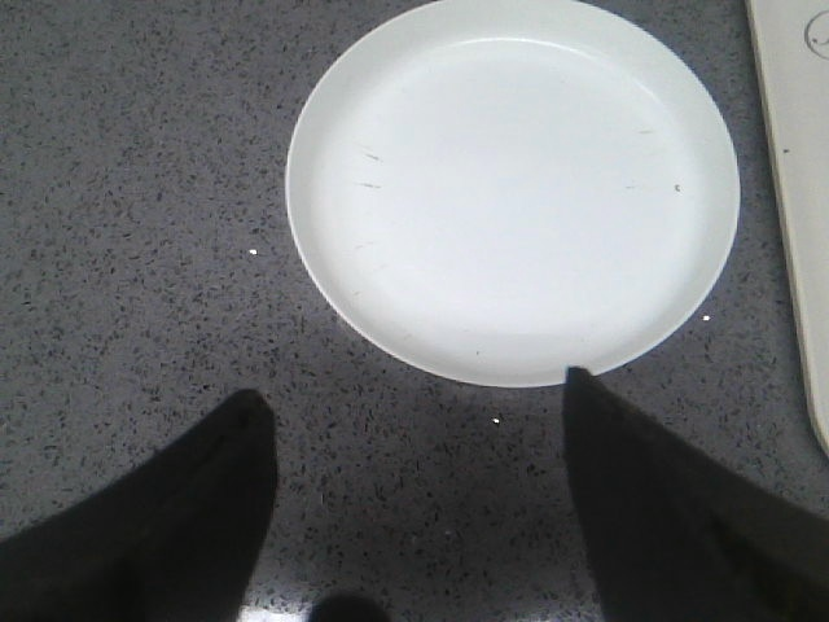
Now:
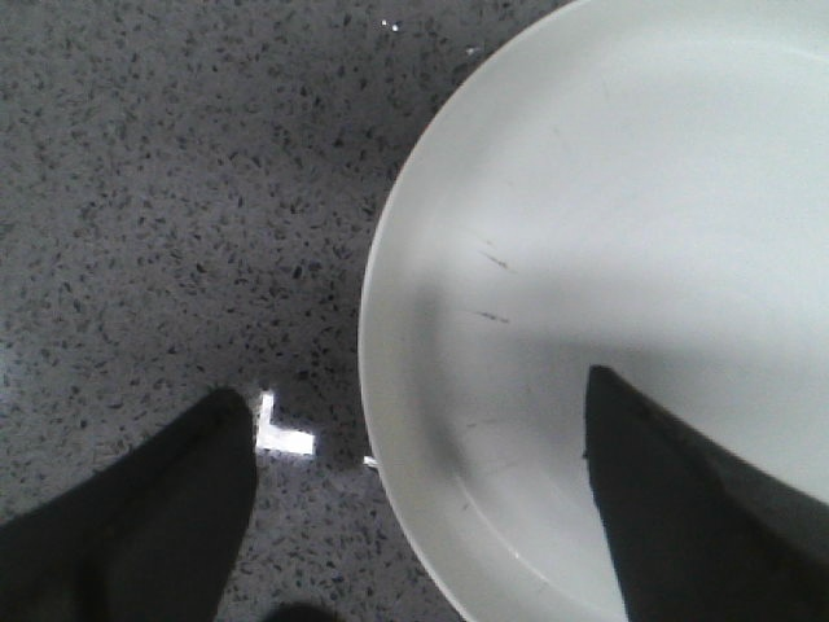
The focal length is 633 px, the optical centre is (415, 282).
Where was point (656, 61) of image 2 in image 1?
[452, 53]
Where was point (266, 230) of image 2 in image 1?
[234, 152]
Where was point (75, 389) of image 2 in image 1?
[110, 246]
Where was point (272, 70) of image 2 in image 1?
[242, 74]
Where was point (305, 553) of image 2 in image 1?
[253, 331]
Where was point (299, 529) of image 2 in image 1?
[250, 316]
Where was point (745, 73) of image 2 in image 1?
[501, 56]
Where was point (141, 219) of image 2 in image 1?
[160, 152]
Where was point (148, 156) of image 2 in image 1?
[167, 119]
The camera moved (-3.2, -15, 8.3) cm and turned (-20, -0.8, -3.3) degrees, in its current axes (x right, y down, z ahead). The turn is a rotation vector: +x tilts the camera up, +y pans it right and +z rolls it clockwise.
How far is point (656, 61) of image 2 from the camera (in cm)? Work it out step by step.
In image 1: (452, 53)
Lens distortion: small
With the camera's turn undone = (452, 53) rotated by (20, 0.8, 3.3) degrees = (494, -244)
Parallax in y = -244 - 61 = -305 px
Pixels from centre = -244 - 282 = -526 px
Depth = (focal length * move down - pixels from centre * move ahead) / parallax = (633 * (-15) - (-526) * 8.3) / (-305) = (-9495 - (-4365.8)) / (-305) = -5129.2 / (-305) = 16.8 cm
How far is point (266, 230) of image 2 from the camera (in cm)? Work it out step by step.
In image 1: (234, 152)
Lens distortion: small
With the camera's turn undone = (234, 152) rotated by (20, 0.8, 3.3) degrees = (233, -119)
Parallax in y = -119 - 230 = -349 px
Pixels from centre = -119 - 282 = -401 px
Depth = (focal length * move down - pixels from centre * move ahead) / parallax = (633 * (-15) - (-401) * 8.3) / (-349) = (-9495 - (-3328.3)) / (-349) = -6166.7 / (-349) = 17.7 cm
